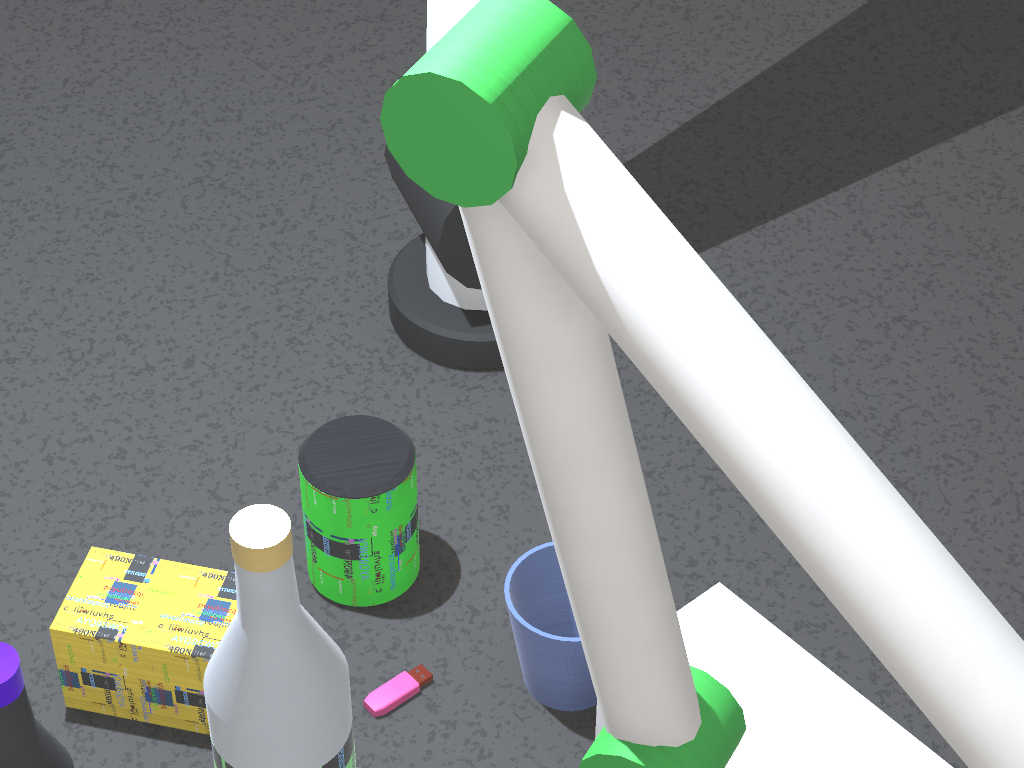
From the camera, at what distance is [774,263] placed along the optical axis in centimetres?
168.0

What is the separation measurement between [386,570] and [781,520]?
1.926 feet

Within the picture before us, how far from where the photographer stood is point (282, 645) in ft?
3.595

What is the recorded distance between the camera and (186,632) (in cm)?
130.6

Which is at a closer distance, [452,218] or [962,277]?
[452,218]

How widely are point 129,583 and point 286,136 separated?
1.867 feet

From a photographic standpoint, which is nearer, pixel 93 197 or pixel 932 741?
pixel 932 741

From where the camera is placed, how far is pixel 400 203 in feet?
5.688

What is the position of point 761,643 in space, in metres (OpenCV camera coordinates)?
(0.149, 0.155, 1.305)

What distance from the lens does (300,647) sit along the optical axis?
110.2 centimetres

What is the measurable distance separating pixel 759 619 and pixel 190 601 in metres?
0.345

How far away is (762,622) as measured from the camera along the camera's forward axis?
1317mm

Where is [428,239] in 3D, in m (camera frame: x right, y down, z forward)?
(-0.059, -0.102, 1.540)

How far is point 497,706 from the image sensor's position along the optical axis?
1.362 meters

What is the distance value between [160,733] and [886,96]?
33.93 inches

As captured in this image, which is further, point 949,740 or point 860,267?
point 860,267

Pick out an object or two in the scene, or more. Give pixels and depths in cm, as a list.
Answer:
- can [360,510]: 135.4 cm
- plug [397,690]: 136.0 cm

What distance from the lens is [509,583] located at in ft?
4.358
